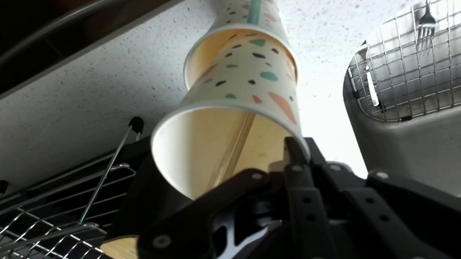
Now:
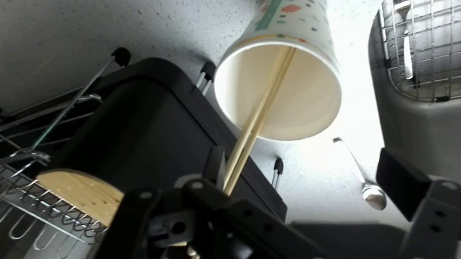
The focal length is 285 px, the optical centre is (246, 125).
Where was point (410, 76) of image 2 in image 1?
[376, 103]
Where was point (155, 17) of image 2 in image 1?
[166, 90]
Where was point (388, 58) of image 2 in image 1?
[356, 90]
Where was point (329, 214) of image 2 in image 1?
hidden
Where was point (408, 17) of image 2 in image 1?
[367, 57]
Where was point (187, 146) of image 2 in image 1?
hidden
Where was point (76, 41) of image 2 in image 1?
[93, 115]
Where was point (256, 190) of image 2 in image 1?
hidden
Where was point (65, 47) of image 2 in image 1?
[82, 121]
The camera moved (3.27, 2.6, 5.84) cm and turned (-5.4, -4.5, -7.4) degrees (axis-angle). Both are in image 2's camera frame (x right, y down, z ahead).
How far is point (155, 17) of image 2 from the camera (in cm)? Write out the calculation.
Same point in image 1: (166, 90)
Lens distortion: small
Without the rotation = (166, 90) rotated by (5.4, 4.5, 7.4) degrees = (195, 55)
Shift in x = 195 - 155 = 40 px
Pixels from centre = 195 - 246 = -51 px
Depth = (focal length · move right - pixels from centre · move ahead) / shift = (285 · 3.27 - (-51) · 5.84) / 40 = (931.95 - (-297.84)) / 40 = 1229.79 / 40 = 30.7 cm
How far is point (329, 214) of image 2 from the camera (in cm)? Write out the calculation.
Same point in image 1: hidden, so can't triangulate
Depth by eye ≈ 54.1 cm
